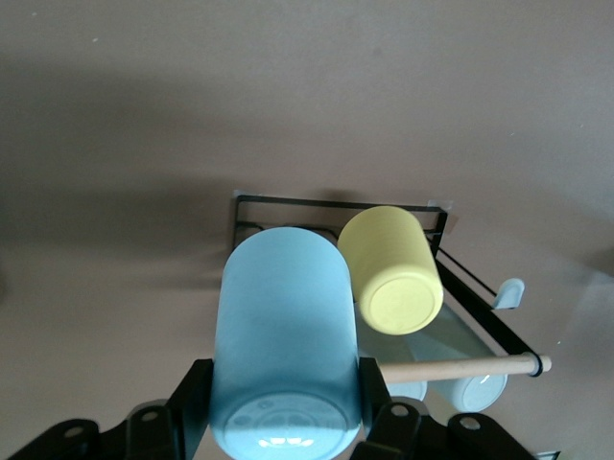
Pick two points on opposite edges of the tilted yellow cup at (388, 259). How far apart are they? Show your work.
Real size ≈ 9.6 cm
Endpoints: (371, 208), (412, 332)
Size in the image = √((412 − 371)² + (332 − 208)²) = 131 px
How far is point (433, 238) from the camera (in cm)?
43.3
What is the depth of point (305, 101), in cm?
33.4
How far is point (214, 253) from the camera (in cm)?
37.7
